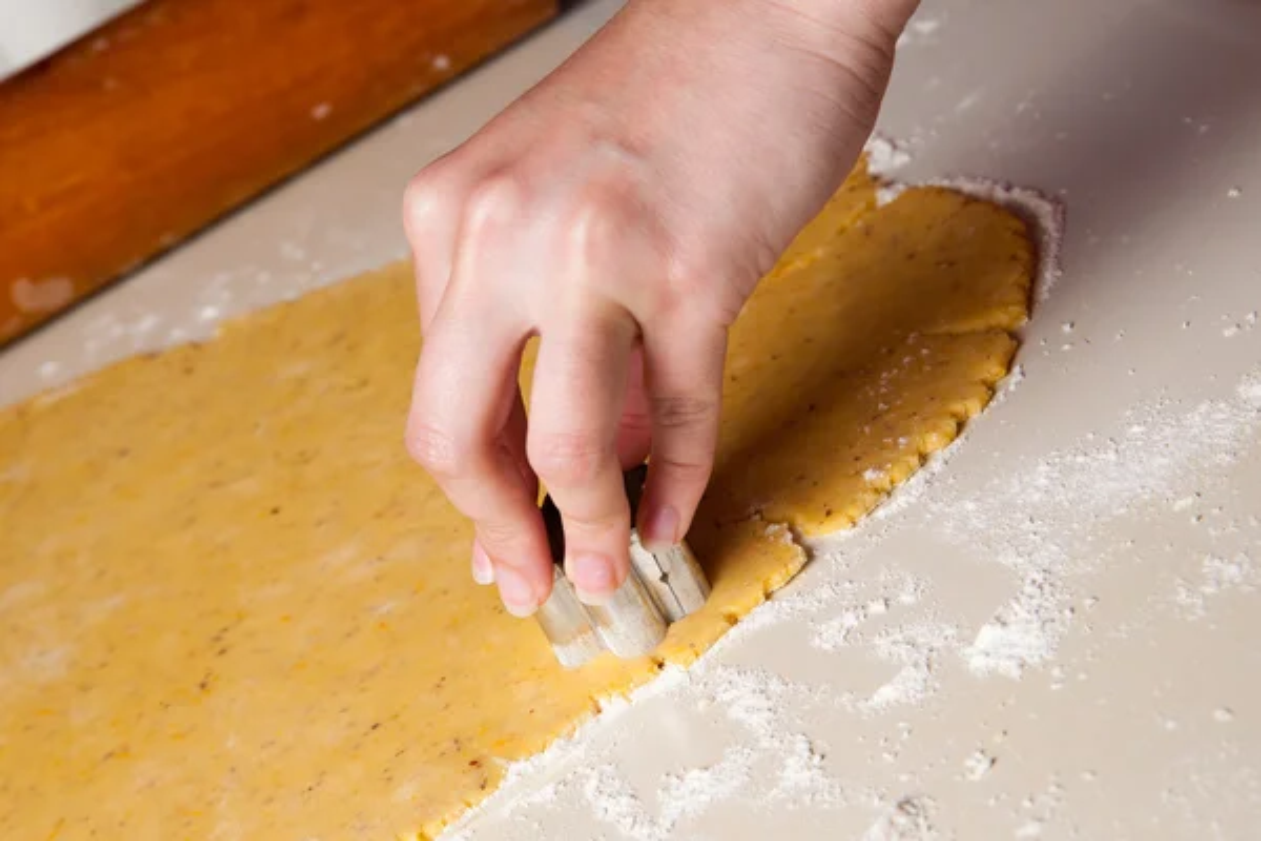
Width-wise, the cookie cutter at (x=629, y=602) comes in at 1.8in.
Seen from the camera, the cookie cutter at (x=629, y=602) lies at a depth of 23.1in.
